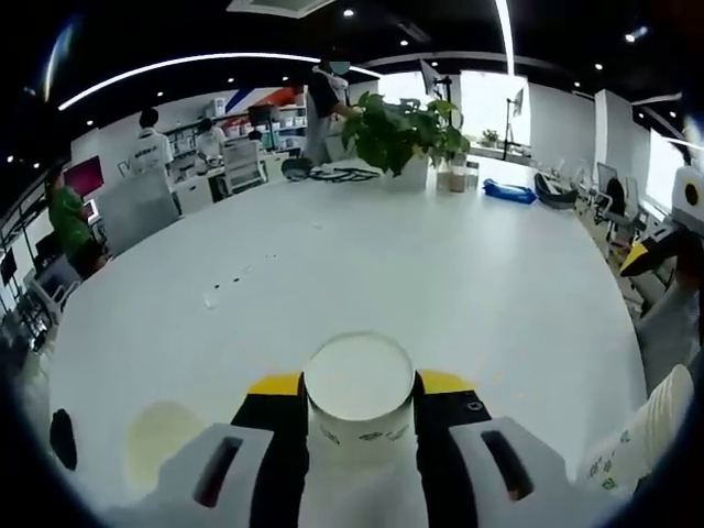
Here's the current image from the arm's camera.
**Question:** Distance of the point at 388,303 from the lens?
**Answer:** 262 millimetres

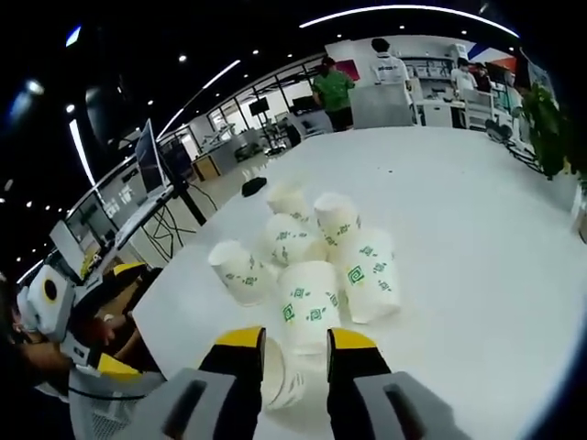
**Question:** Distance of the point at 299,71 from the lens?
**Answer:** 3834 millimetres

